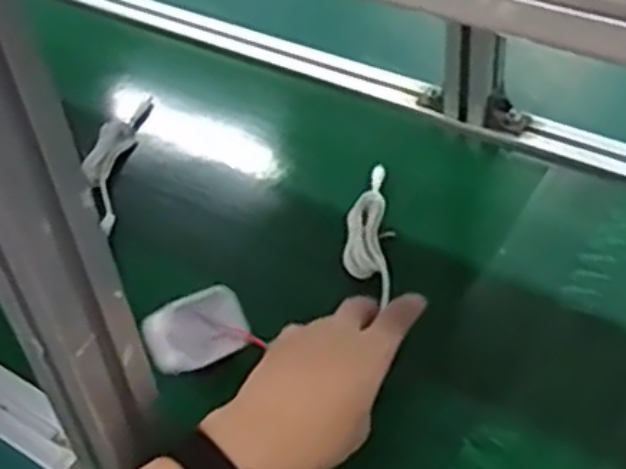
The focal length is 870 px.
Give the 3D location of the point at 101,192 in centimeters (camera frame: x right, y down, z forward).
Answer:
(-18.0, -3.6, 74.4)

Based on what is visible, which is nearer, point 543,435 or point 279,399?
point 279,399

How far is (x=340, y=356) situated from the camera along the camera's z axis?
0.504m

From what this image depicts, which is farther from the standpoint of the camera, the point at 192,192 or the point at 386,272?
the point at 192,192

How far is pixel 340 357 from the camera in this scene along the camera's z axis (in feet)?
1.653

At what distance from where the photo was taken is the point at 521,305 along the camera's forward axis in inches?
23.40

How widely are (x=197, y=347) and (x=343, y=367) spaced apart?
119 millimetres

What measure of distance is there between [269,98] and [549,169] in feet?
0.906

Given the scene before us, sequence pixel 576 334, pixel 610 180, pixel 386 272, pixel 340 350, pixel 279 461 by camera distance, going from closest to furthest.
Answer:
pixel 279 461, pixel 340 350, pixel 576 334, pixel 386 272, pixel 610 180

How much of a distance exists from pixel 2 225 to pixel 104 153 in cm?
42.1

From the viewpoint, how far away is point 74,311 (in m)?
0.390

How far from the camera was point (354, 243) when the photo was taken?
0.659m

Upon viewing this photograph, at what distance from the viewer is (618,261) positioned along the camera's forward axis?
663mm

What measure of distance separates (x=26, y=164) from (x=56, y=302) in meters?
0.078

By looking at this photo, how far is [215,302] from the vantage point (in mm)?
593

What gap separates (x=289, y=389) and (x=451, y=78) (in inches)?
14.37

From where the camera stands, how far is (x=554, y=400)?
0.547m

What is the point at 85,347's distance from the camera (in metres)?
0.400

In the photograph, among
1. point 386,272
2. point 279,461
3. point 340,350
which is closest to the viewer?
point 279,461

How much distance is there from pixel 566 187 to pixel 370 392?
315 mm

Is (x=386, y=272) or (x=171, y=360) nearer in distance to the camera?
(x=171, y=360)

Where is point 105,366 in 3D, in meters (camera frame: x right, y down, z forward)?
(-0.099, 0.063, 0.418)

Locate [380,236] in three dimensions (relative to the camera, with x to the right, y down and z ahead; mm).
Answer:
(53, 2, 671)
